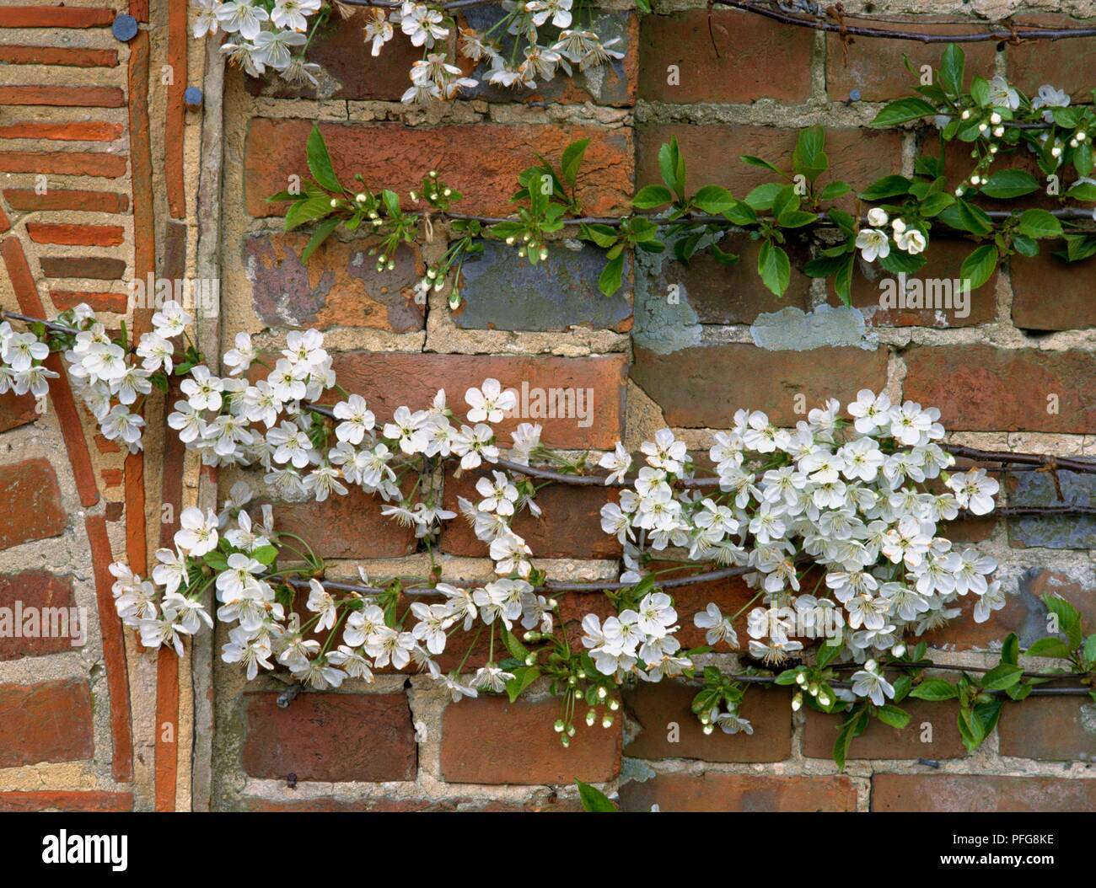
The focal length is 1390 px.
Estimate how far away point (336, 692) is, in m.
0.85
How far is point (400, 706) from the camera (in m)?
0.85
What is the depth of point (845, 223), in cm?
85.9
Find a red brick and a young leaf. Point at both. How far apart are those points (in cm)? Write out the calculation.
Red brick: at (443, 152), depth ≈ 83.6 cm
Young leaf: at (321, 161), depth ≈ 81.9 cm
Difference across the image ≈ 7.1 cm
Depth difference = 83.6 - 81.9 = 1.7 cm
Distance = sqrt(difference across the image^2 + depth difference^2) = sqrt(7.1^2 + 1.7^2) = 7.3 cm
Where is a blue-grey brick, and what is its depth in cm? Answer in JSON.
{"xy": [541, 291], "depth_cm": 84.0}
